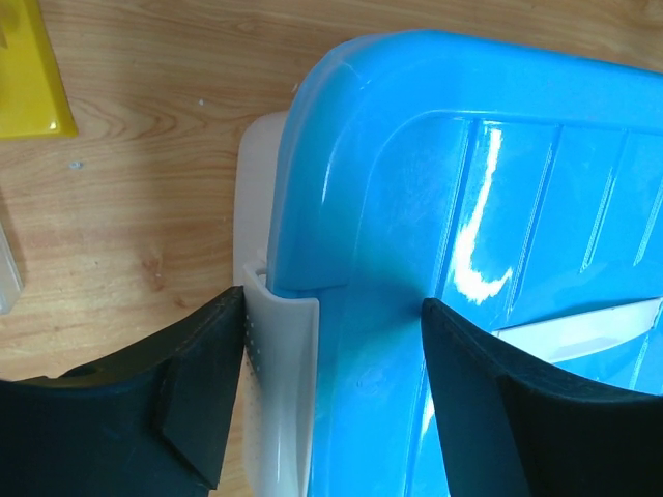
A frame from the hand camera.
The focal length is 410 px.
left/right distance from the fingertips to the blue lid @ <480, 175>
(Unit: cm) right 4.6
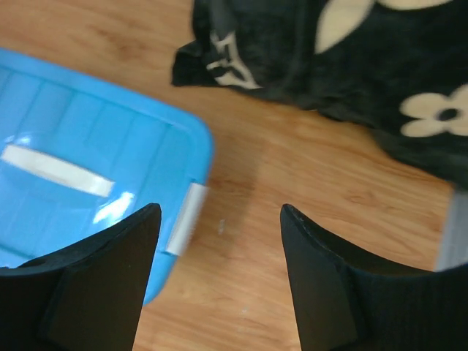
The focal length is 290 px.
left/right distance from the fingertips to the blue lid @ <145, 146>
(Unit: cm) left 9.6
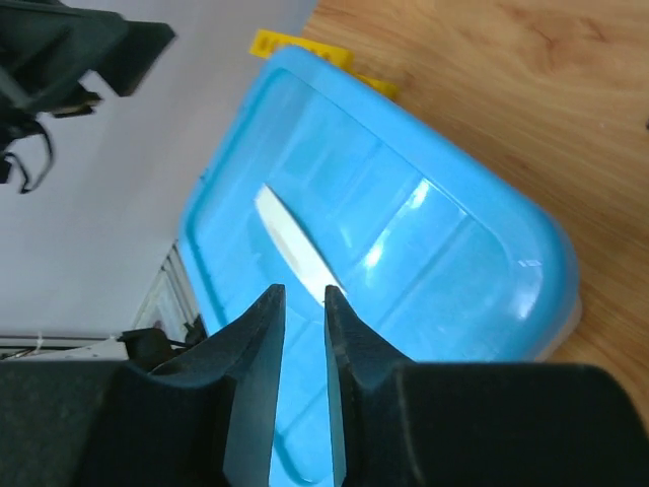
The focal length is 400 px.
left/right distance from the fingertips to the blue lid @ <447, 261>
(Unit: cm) right 7.2
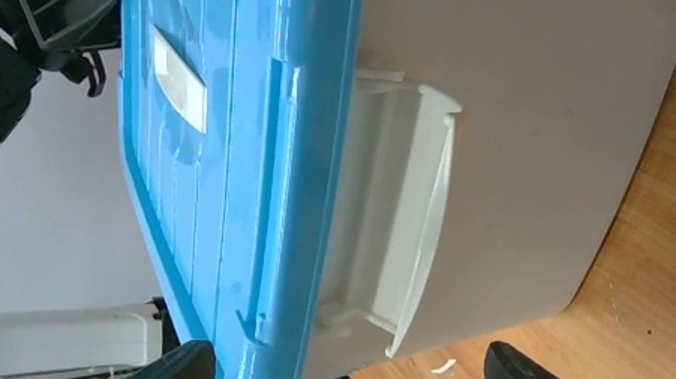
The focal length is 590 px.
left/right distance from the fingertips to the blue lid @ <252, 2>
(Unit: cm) left 3.0
